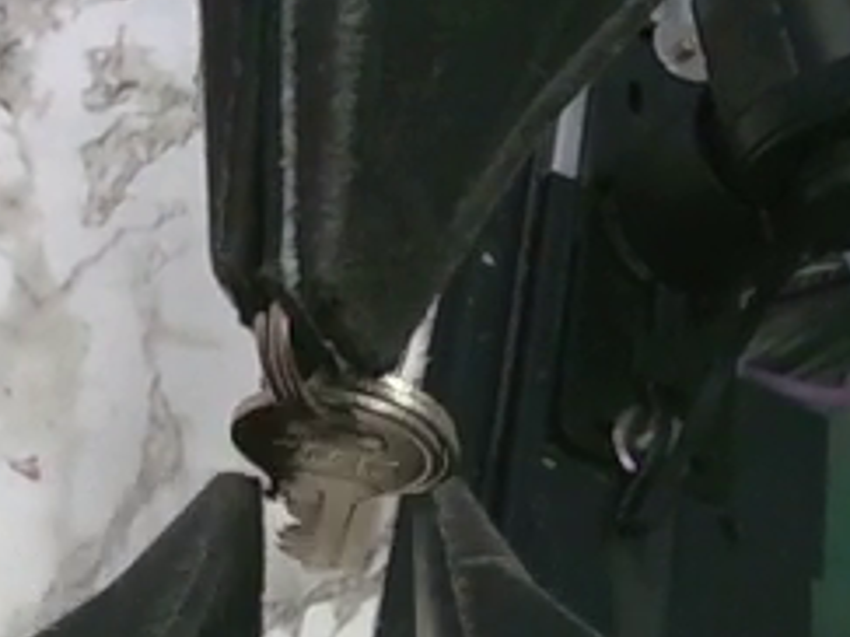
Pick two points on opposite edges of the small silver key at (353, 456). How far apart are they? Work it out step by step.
Actual size: about 1.7 cm
Endpoints: (277, 493), (445, 414)
Size in pixels = sqrt((445 - 277)^2 + (493 - 414)^2) = 186 px
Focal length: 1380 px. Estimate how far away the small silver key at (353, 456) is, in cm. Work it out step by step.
Depth = focal length * actual size / size in pixels = 1380 * 1.7 / 186 = 12.6 cm
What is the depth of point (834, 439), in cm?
51.1
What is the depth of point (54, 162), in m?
0.41
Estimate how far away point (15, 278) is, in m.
0.39
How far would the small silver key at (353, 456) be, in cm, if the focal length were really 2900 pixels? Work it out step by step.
Depth = focal length * actual size / size in pixels = 2900 * 1.7 / 186 = 26.5 cm
